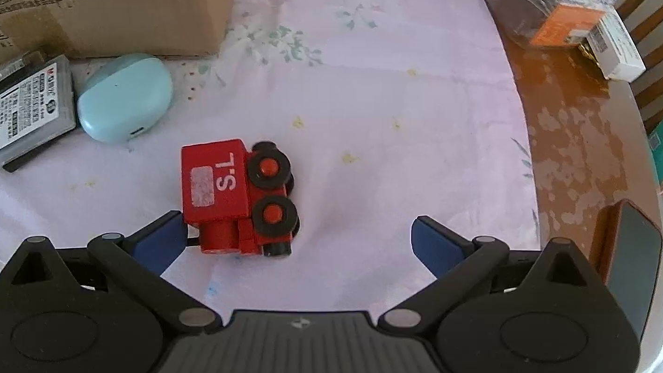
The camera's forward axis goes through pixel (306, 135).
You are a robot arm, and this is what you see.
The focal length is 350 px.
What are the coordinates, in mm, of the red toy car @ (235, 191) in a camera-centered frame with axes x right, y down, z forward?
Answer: (-27, 23, 141)
